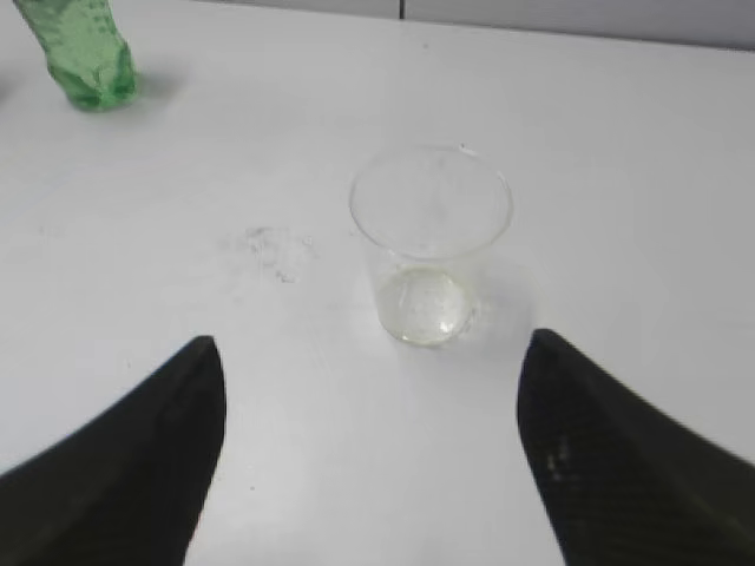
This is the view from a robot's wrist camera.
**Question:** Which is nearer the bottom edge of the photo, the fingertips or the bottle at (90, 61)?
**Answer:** the fingertips

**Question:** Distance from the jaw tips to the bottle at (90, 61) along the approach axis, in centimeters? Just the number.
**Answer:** 35.2

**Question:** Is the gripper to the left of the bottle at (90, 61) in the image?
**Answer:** no

